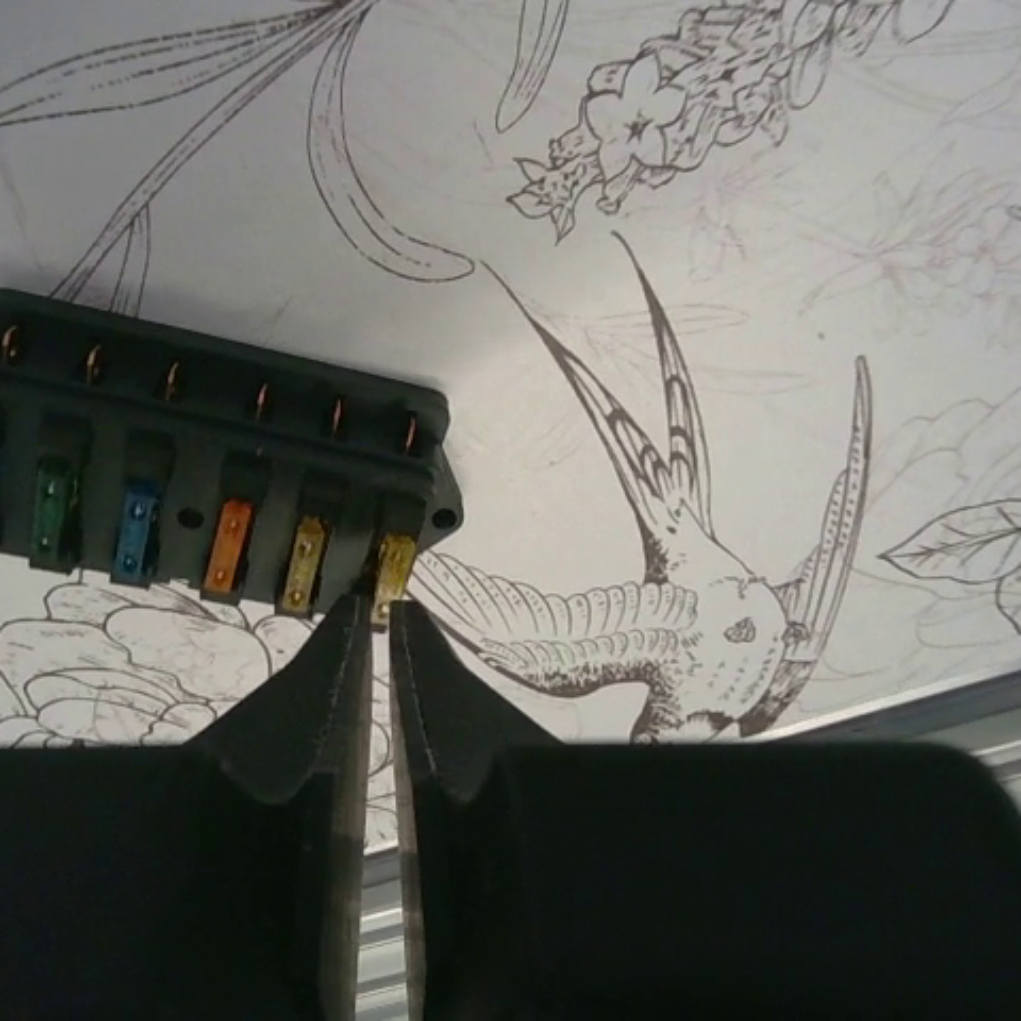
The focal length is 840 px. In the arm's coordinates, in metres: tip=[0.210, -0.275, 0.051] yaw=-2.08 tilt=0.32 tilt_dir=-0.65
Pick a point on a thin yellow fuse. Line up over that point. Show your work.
Thin yellow fuse: pixel (309, 541)
Going straight down, the gripper lands at: (352, 564)
Offset right in the image: about -0.007 m
Offset up in the image: about 0.009 m
Image right, in the arm's axes = (cos(yaw), sin(yaw)) = (cos(-2.08), sin(-2.08)) = (-0.487, -0.873)
Image up, in the arm's axes = (-sin(yaw), cos(yaw)) = (0.873, -0.487)
Move = offset right * image right + offset up * image up = -0.007 * (-0.487, -0.873) + 0.009 * (0.873, -0.487) = (0.011, 0.002) m
Goal = tip + move = (0.210, -0.275) + (0.011, 0.002) = (0.221, -0.273) m
Length of the move = sqrt(0.011^2 + 0.002^2) = 0.011 m
Lined up already (within 0.02 m)? 0.011 < 0.02, so yes
